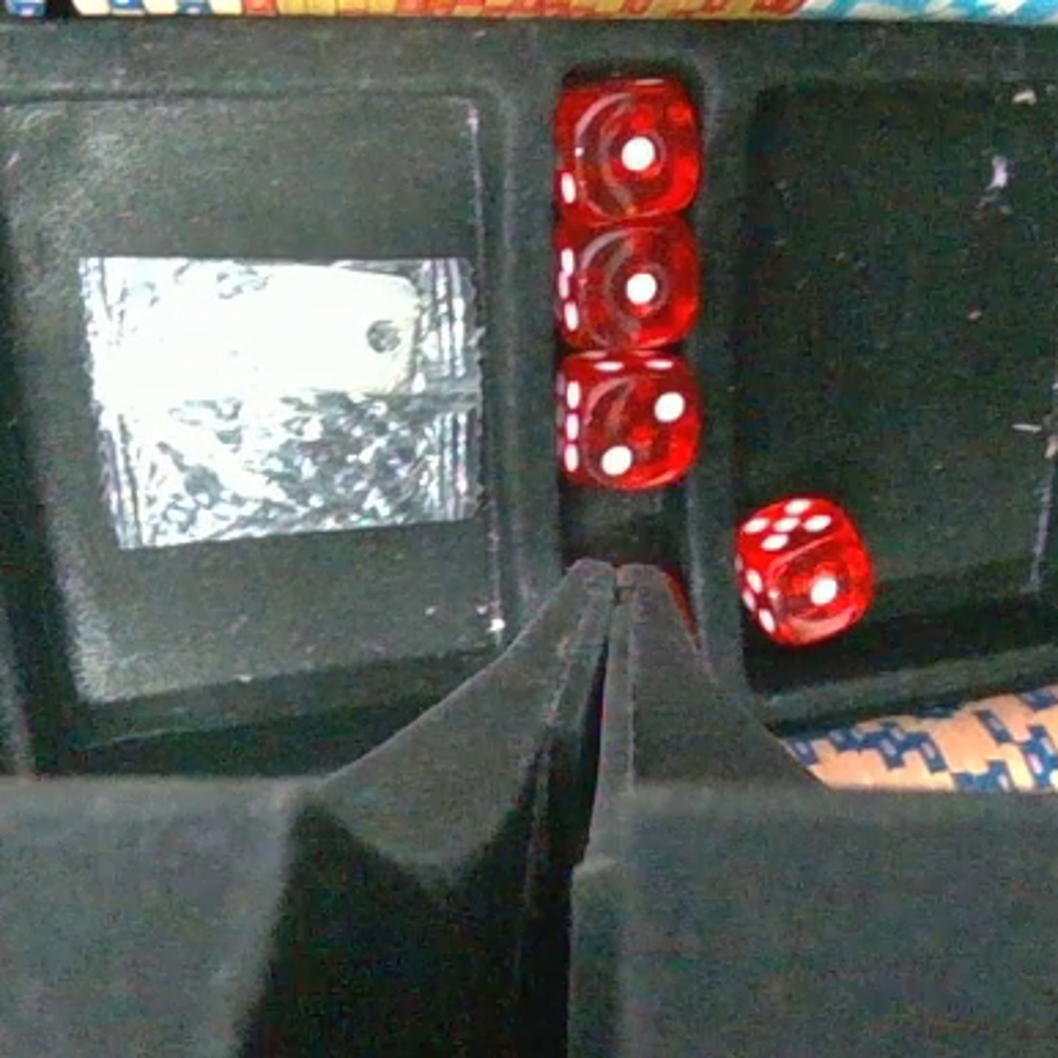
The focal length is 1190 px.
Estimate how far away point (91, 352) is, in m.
0.16
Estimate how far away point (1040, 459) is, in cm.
21.5
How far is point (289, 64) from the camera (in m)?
0.14
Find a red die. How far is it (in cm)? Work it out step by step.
Pixel: (804, 566)
Edge pixels: (779, 502), (824, 638)
Span in pixels = sqrt((824 - 779)^2 + (638 - 502)^2) = 143 px
True span ≈ 2.3 cm
Depth = focal length * true span / span in pixels = 1190 * 2.3 / 143 = 19.1 cm
